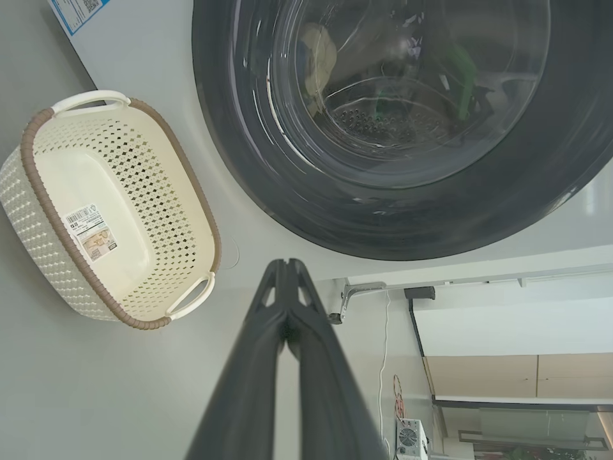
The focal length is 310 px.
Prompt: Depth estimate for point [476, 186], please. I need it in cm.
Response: About 37.9 cm from the camera.

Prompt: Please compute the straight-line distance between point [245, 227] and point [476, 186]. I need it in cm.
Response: Close to 34.3 cm.

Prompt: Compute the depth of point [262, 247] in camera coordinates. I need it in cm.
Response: I'd say 54.4 cm.

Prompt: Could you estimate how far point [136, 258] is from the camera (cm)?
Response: Somewhere near 52.9 cm.

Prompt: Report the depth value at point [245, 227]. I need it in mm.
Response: It's about 529 mm away.

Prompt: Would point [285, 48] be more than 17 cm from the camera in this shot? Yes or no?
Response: Yes

